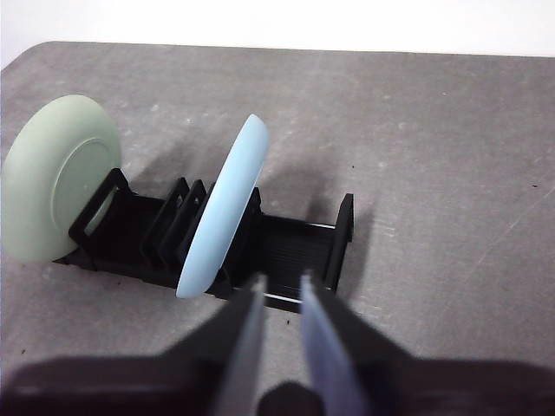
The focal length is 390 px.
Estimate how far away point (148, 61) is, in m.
0.80
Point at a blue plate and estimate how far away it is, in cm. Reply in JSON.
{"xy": [221, 209], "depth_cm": 30.6}
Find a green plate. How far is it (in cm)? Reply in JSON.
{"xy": [55, 178], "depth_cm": 39.3}
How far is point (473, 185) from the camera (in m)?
0.50
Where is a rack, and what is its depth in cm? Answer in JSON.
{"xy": [296, 247], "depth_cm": 47.4}
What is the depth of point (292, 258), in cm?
46.6
